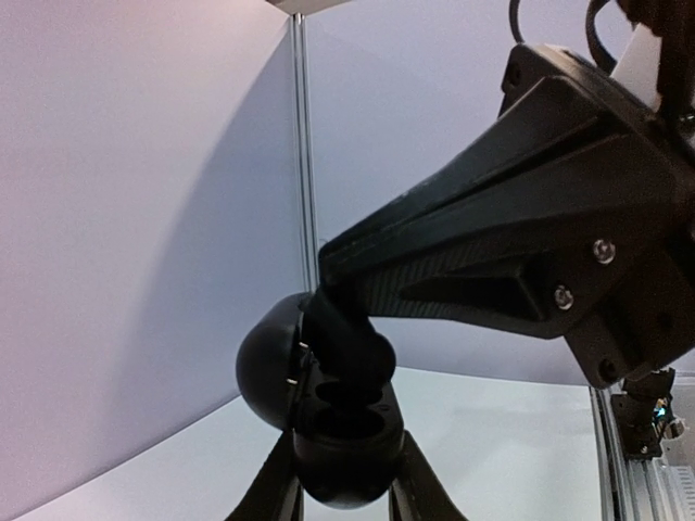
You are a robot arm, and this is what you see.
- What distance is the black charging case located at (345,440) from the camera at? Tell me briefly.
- Roughly 0.066 m.
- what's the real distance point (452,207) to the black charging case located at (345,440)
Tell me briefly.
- It comes to 0.051 m.
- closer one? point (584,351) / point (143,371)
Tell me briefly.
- I'd say point (584,351).
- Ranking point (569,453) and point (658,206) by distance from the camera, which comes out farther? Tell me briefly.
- Point (569,453) sits farther back.
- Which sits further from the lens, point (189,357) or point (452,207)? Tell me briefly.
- Point (189,357), I'd say.
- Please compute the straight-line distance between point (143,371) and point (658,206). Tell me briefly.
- 0.678 m
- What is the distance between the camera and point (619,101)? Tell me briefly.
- 0.074 m, roughly.
